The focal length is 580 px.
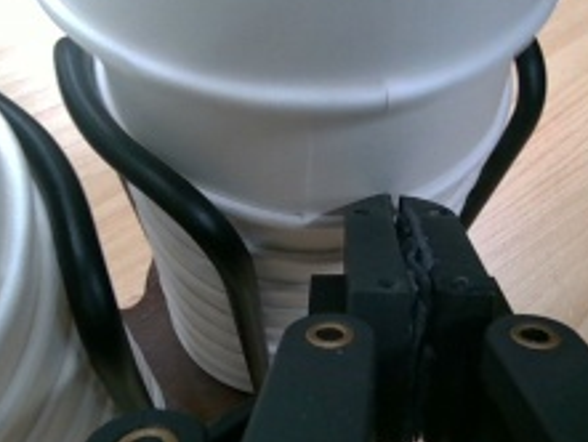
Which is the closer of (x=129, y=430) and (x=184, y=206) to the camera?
(x=129, y=430)

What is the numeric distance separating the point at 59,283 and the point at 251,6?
53 millimetres

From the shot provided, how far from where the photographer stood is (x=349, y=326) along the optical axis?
0.073 meters

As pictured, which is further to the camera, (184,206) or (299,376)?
(184,206)

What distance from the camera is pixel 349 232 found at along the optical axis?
0.284 feet

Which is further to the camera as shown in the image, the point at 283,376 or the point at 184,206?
the point at 184,206

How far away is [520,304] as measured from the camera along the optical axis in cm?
23.2

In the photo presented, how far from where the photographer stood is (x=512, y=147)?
14.0 cm

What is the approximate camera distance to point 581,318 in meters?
0.229

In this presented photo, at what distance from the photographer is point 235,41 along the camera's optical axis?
0.070 meters

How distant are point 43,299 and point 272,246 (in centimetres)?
3.7

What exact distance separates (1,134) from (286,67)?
4.7 cm

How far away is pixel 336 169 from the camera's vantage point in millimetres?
86

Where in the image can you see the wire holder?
(174, 203)

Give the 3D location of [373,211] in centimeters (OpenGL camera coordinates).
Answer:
(1.3, 0.1, -9.0)

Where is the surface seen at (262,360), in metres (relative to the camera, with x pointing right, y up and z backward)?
(-0.007, -0.033, -0.138)

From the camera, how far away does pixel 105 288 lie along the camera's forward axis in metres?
0.094

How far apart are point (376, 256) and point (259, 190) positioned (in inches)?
0.84
